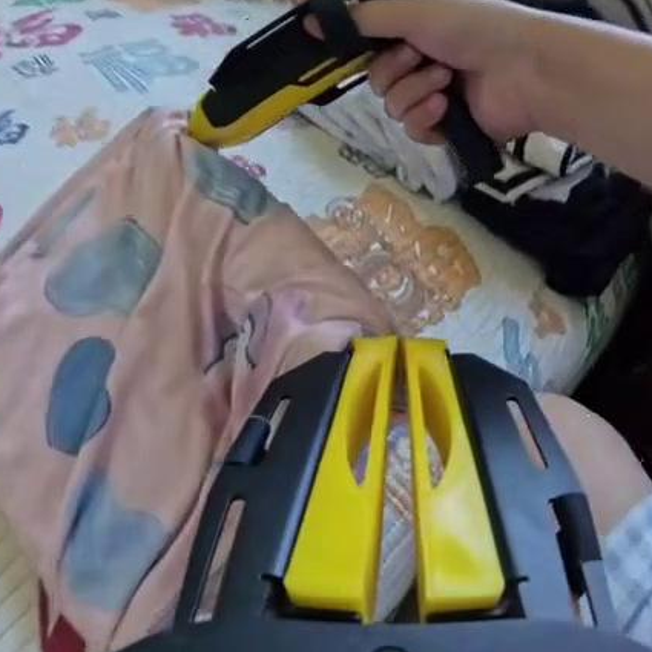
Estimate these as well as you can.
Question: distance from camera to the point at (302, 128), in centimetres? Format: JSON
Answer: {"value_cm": 54.2}

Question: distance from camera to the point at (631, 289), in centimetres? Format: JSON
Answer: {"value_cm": 62.7}

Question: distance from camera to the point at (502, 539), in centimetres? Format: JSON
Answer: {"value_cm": 6.4}

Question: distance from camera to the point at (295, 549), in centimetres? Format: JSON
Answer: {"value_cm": 6.9}

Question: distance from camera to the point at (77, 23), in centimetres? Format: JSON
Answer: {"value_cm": 59.2}

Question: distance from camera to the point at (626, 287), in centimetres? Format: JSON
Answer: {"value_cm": 60.2}

